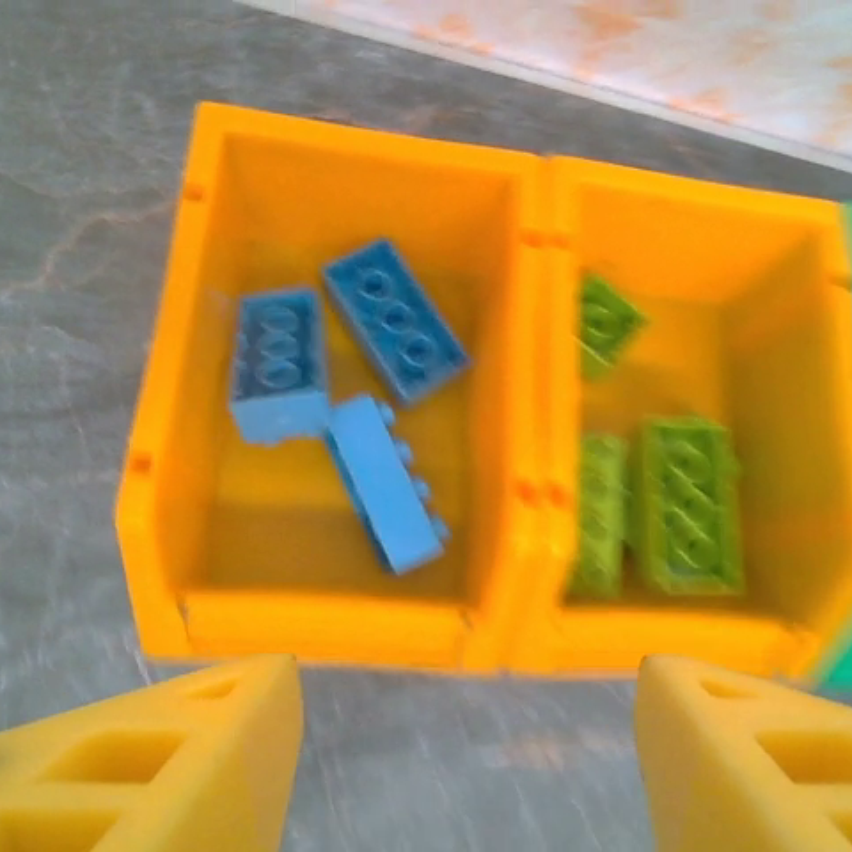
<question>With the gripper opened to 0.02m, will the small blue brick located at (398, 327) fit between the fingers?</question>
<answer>No</answer>
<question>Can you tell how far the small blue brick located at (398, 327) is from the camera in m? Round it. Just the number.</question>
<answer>0.28</answer>
